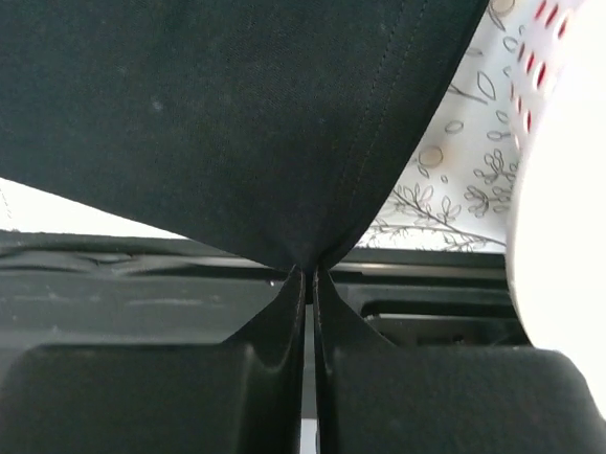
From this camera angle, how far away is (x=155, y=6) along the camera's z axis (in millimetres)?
131

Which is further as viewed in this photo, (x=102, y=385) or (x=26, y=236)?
(x=26, y=236)

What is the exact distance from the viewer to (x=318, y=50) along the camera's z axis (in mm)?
132

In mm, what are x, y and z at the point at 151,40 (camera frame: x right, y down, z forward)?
(-51, -62, 137)

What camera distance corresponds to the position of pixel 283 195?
6.21 inches

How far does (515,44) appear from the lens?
13.0 centimetres

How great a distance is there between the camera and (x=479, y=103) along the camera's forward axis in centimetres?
14.1

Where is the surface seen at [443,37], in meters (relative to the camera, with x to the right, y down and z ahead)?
(0.044, -0.060, 0.127)

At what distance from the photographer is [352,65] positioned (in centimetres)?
13.2

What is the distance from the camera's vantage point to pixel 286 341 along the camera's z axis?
0.268ft

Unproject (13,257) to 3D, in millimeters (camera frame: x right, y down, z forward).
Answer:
(-142, 15, 203)

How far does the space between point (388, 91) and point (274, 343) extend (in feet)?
0.306

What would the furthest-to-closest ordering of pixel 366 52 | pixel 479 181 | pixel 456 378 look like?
pixel 479 181 > pixel 366 52 > pixel 456 378

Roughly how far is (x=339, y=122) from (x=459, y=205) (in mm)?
64

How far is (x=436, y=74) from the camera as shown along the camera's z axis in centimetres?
13.3

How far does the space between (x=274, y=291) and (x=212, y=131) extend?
8.7 cm

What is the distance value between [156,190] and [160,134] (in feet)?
0.076

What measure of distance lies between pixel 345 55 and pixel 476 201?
8.0 cm

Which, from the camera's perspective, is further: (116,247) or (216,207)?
(116,247)

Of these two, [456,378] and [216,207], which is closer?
[456,378]

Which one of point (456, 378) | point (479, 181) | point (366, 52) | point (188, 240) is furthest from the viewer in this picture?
point (188, 240)

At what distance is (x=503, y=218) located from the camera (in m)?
0.168

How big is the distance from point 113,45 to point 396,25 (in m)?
0.094
